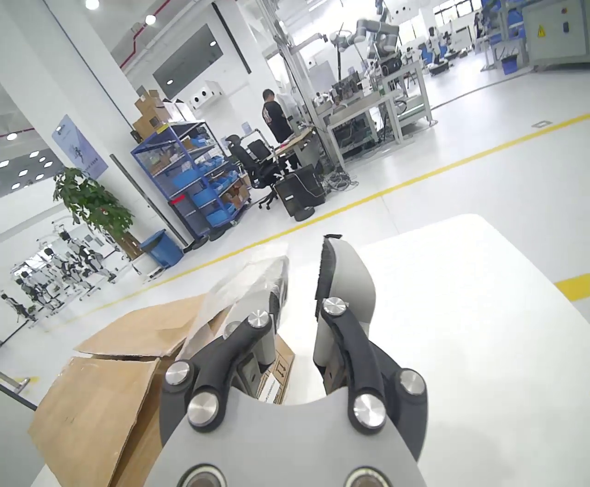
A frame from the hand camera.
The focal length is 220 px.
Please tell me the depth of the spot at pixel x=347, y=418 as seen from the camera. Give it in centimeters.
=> Maybe 5.8 cm.
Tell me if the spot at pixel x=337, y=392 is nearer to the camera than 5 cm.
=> No
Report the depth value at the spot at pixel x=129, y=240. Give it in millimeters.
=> Maybe 3328 mm.
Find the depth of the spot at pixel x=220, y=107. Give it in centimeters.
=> I'd estimate 508.1 cm.
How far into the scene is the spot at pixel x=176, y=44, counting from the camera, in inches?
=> About 170.1 in.
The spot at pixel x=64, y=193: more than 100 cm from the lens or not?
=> Yes
